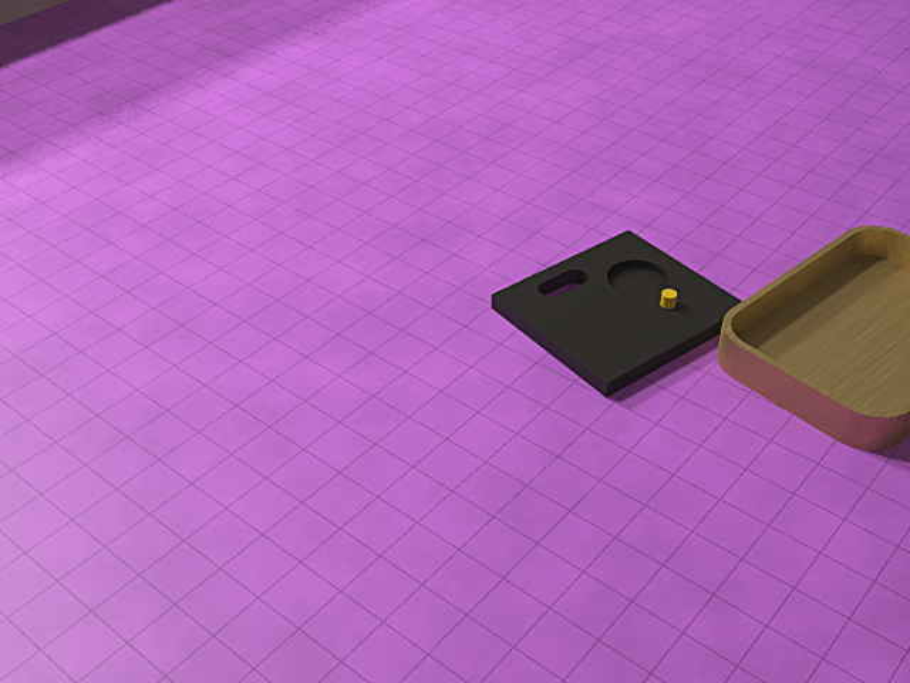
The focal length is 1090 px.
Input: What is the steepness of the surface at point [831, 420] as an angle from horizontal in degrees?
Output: roughly 90 degrees
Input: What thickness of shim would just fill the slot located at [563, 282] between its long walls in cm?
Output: roughly 1.7 centimetres
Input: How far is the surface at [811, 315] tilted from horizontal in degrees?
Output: roughly 0 degrees
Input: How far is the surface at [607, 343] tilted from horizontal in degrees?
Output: roughly 0 degrees
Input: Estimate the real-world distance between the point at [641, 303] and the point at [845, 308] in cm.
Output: roughly 13.3 centimetres
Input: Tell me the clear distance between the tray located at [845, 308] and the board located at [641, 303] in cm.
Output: roughly 0.4 centimetres
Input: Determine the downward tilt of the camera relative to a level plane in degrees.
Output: roughly 39 degrees
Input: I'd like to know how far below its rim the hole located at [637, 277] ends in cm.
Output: roughly 0.6 centimetres
